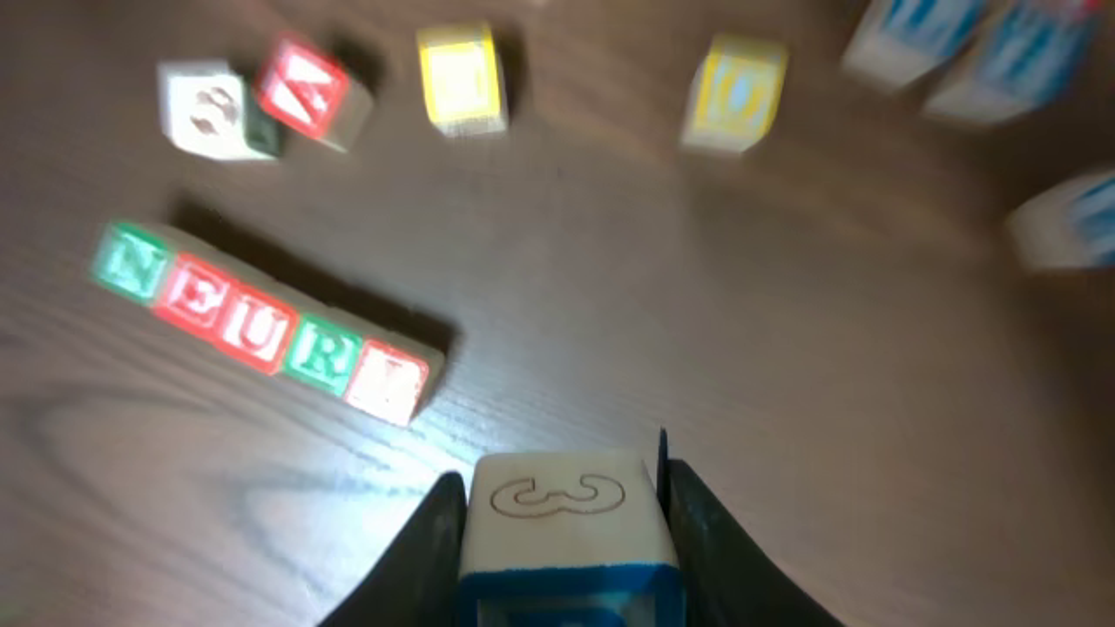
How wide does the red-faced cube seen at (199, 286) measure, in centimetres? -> 2.7
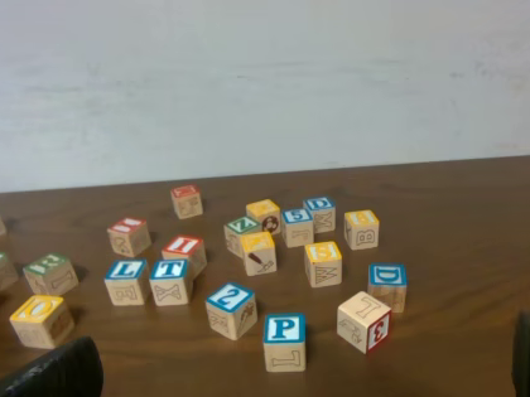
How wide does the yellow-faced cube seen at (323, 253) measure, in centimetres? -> 3.2
